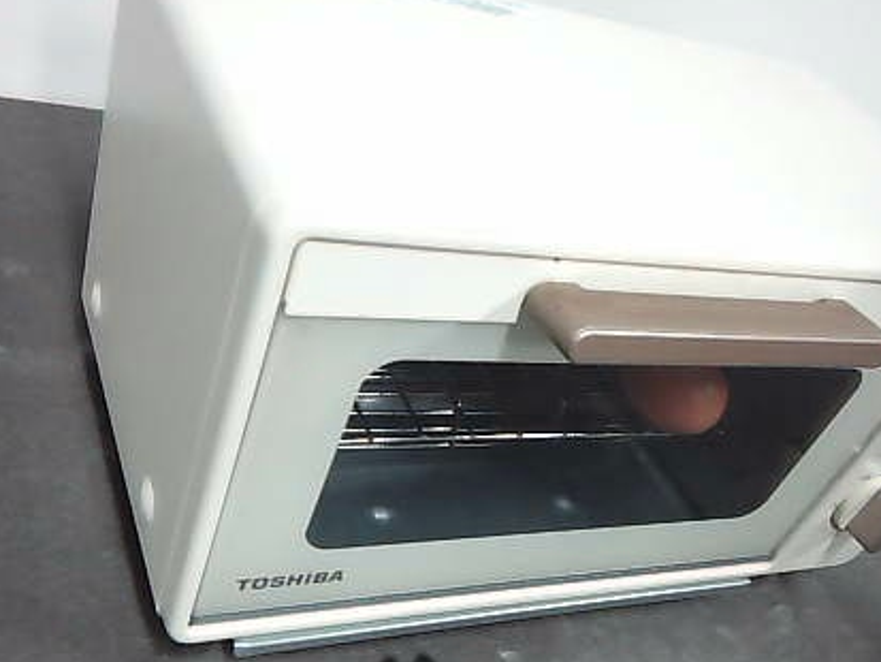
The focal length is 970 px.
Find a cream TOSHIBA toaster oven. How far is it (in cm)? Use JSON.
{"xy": [500, 308], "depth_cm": 28.5}
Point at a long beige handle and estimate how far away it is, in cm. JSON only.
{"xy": [645, 329], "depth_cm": 27.6}
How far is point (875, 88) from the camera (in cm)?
80.3
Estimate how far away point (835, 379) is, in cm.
38.9
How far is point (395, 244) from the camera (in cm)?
25.3
